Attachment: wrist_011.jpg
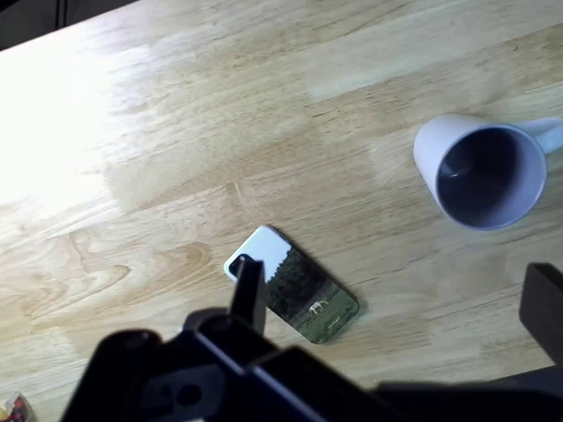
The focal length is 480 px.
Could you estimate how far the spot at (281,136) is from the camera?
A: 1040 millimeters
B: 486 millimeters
B

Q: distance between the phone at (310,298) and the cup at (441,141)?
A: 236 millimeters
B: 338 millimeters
A

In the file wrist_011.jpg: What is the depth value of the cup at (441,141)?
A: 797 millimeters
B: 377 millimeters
B

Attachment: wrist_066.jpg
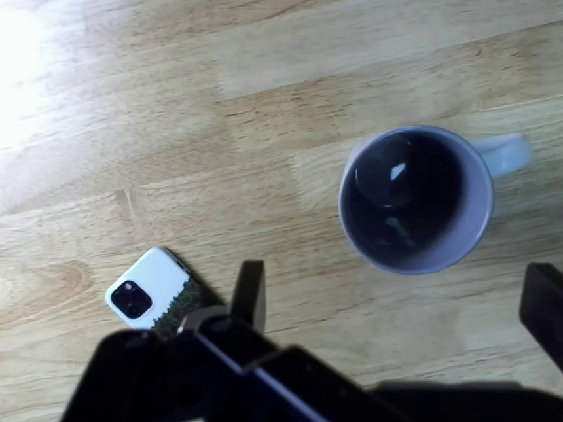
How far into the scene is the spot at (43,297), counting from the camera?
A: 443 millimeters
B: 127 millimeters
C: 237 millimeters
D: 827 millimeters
A

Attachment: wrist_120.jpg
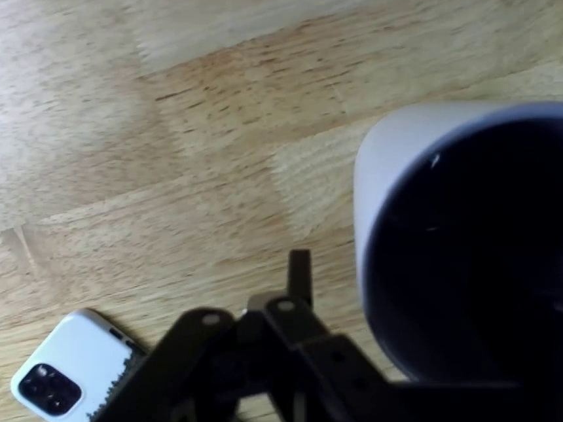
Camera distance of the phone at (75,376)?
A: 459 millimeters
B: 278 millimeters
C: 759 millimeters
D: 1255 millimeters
B

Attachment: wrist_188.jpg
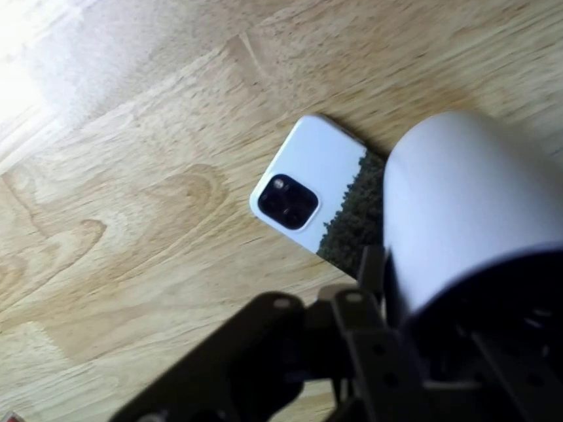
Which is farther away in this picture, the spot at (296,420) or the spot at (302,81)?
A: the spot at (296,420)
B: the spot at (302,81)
A

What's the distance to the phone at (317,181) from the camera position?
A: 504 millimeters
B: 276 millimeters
B

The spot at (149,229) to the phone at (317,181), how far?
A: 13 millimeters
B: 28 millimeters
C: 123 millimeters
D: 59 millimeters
C

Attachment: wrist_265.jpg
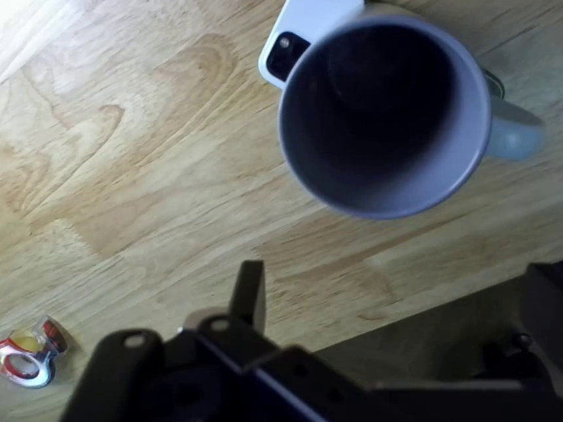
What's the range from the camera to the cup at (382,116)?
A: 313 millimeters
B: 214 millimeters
A

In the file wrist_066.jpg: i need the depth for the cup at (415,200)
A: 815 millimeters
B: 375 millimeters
B

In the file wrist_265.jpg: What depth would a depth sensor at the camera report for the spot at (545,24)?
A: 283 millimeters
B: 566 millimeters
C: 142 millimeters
A

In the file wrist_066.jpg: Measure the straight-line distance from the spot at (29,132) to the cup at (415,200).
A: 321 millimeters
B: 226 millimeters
A

